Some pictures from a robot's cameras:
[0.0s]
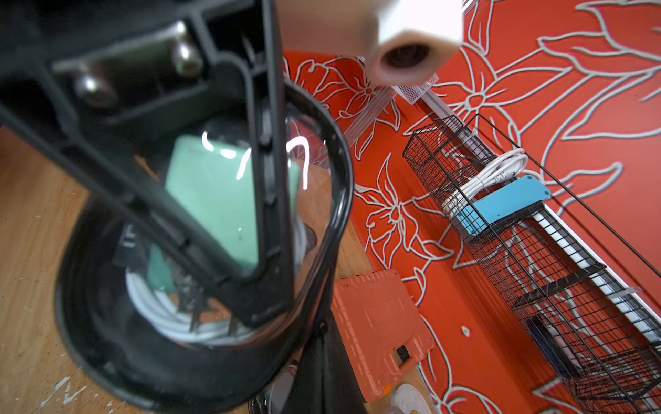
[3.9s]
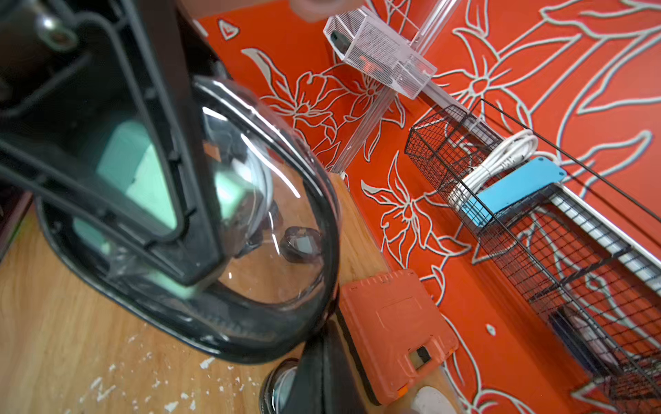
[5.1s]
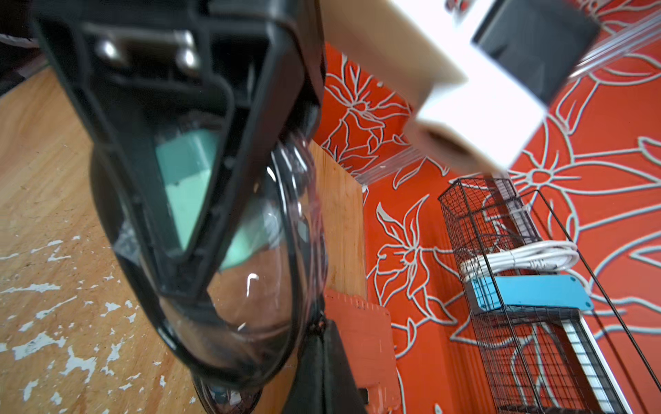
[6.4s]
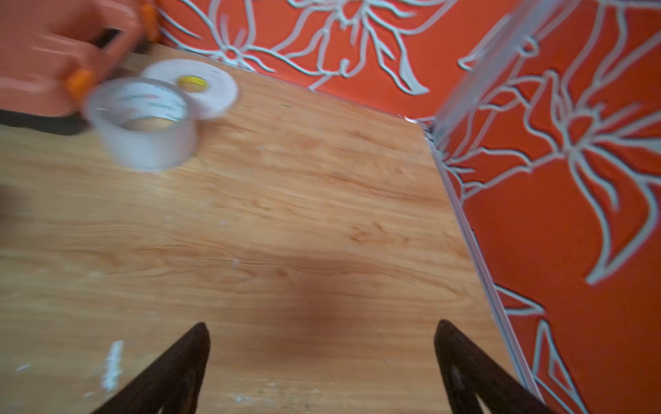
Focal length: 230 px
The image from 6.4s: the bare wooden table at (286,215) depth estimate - 27 cm
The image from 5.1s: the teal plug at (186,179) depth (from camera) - 7 cm
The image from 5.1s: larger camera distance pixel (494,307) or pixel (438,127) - pixel (494,307)
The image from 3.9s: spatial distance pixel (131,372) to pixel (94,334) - 6 cm
